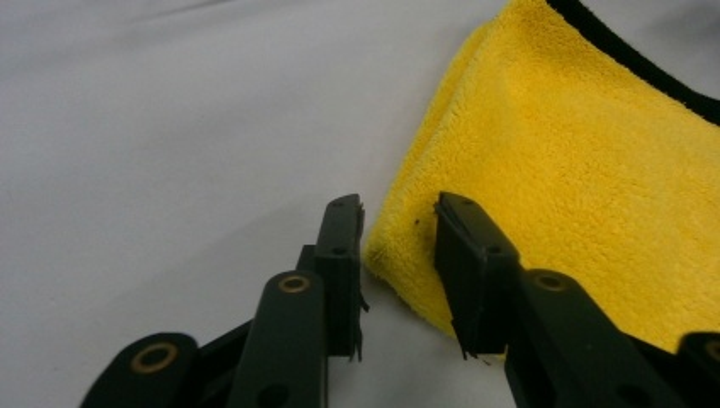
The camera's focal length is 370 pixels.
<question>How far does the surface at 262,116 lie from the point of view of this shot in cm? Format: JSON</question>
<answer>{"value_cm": 14.0}</answer>
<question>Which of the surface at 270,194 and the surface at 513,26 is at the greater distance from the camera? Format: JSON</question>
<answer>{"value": "surface at 513,26"}</answer>
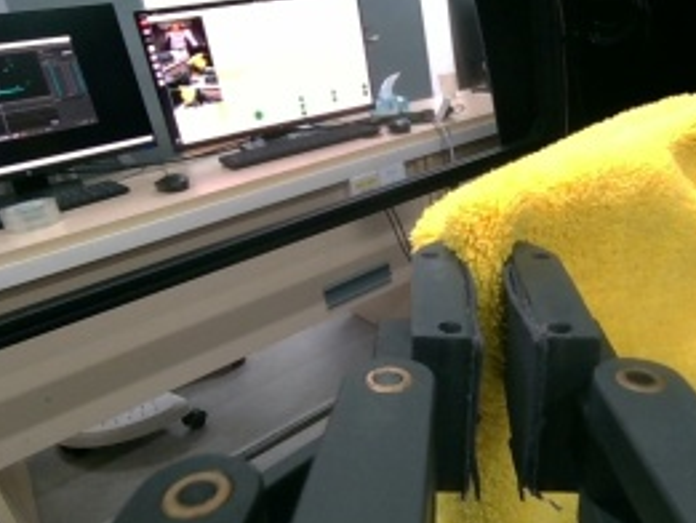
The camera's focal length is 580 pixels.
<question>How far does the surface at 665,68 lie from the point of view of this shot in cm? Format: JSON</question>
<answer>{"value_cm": 124.6}</answer>
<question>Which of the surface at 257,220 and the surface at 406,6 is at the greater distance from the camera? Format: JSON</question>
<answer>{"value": "surface at 406,6"}</answer>
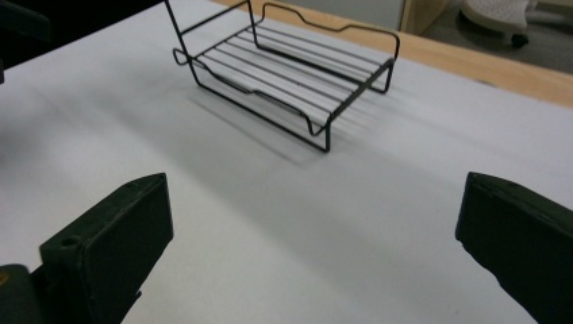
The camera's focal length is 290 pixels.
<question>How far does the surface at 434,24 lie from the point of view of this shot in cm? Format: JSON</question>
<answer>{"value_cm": 161.7}</answer>
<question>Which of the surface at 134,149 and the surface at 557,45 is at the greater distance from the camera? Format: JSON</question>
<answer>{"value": "surface at 557,45"}</answer>
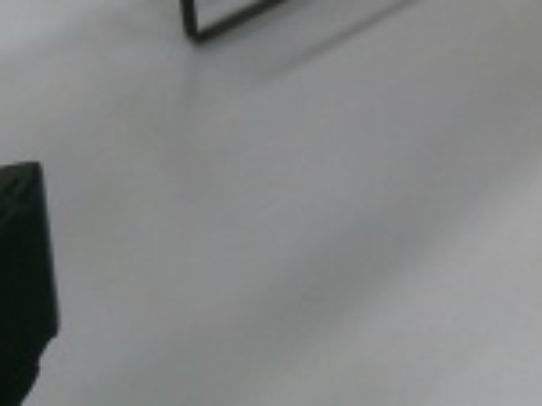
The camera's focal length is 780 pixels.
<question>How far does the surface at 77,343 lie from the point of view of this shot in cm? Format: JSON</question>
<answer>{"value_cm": 18.7}</answer>
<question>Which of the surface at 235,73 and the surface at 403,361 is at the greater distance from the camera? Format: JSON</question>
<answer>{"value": "surface at 235,73"}</answer>
